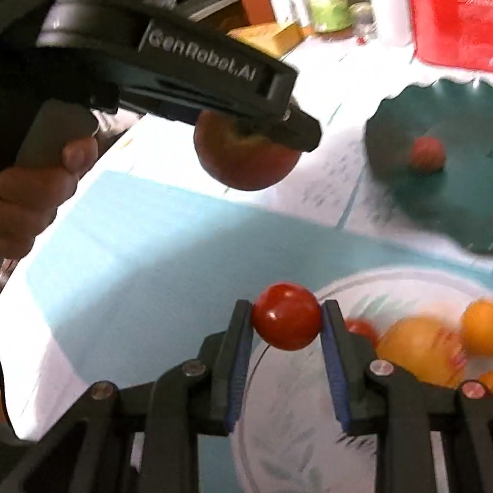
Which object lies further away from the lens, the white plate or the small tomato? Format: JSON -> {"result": "white plate"}
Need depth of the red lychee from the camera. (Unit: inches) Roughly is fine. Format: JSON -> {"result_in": 9}
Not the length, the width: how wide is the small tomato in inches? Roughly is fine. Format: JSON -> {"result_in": 1}
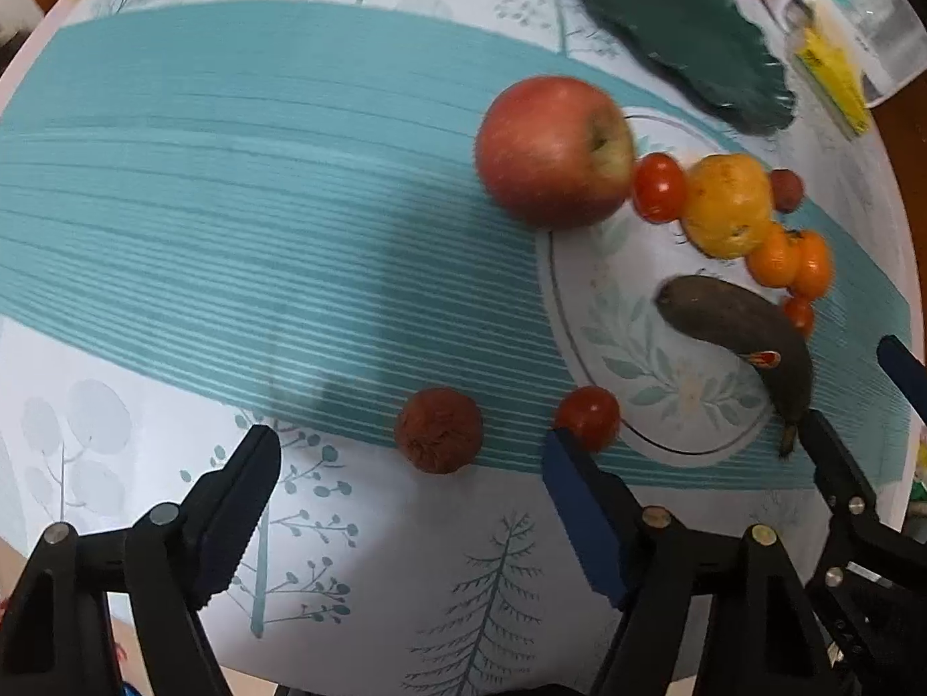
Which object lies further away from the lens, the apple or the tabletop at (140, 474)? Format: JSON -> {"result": "tabletop"}
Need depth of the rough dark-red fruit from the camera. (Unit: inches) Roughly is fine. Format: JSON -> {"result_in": 5}
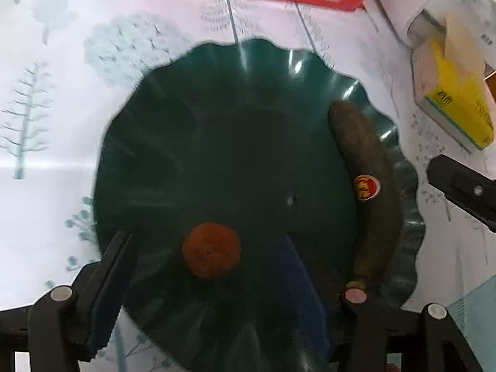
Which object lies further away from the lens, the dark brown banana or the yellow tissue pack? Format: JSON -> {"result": "yellow tissue pack"}
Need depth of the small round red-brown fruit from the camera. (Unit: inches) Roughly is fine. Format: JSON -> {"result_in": 6}
